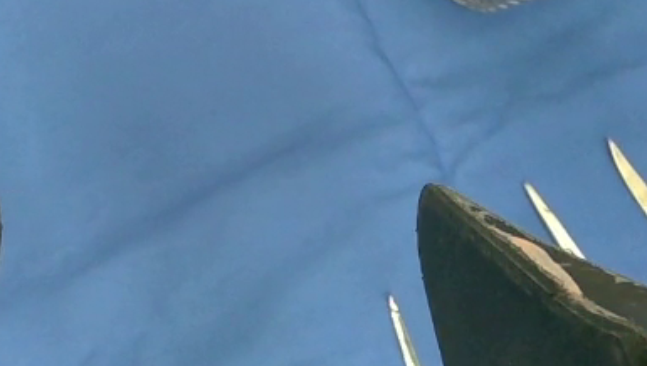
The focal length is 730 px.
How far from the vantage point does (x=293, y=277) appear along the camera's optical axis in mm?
396

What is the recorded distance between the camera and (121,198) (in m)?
0.375

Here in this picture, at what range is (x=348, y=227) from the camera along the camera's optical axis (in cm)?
40.8

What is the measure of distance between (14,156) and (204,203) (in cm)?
10.3

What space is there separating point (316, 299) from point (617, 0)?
0.869ft

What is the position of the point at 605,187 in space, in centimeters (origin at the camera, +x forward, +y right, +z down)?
(45.4, 16.2, 0.1)

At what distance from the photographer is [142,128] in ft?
1.251

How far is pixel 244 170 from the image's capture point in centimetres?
39.5

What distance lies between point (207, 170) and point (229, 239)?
0.038 m

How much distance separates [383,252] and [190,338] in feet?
0.376

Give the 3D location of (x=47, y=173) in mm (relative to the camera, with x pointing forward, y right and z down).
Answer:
(365, -144, -4)

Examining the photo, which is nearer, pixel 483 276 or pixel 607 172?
pixel 483 276

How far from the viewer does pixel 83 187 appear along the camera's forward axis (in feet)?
1.213

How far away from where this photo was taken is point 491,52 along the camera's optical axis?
1.455 ft

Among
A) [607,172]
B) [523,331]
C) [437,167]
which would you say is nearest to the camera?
[523,331]

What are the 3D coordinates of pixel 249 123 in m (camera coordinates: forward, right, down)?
(0.398, -0.042, -0.033)

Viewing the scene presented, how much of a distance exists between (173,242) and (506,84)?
0.215m

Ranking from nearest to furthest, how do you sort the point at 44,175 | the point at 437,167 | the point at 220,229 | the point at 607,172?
1. the point at 44,175
2. the point at 220,229
3. the point at 437,167
4. the point at 607,172

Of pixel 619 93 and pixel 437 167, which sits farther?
pixel 619 93

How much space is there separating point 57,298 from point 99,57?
0.421ft

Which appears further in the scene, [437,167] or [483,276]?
[437,167]

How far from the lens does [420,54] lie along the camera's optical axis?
1.415 ft

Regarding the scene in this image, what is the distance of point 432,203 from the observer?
144mm
